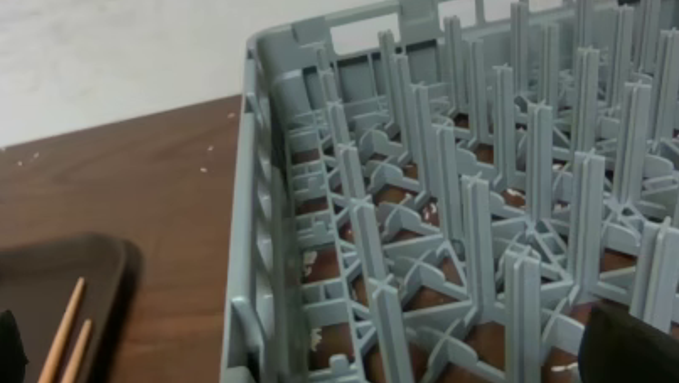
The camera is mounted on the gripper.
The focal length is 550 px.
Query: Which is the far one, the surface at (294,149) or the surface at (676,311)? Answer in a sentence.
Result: Comparing how far the surface at (294,149) and the surface at (676,311) are from the camera, the farther is the surface at (294,149).
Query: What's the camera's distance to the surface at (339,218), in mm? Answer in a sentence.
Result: The surface at (339,218) sits 367 mm from the camera.
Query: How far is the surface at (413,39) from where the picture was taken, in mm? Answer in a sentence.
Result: The scene depth at the surface at (413,39) is 468 mm.
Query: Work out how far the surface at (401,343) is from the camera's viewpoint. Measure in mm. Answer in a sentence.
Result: In this image, the depth of the surface at (401,343) is roughly 220 mm.
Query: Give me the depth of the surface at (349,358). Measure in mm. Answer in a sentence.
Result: The surface at (349,358) appears at a camera distance of 285 mm.
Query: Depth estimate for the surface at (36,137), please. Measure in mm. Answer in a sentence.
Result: Measured from the camera, the surface at (36,137) is 604 mm away.
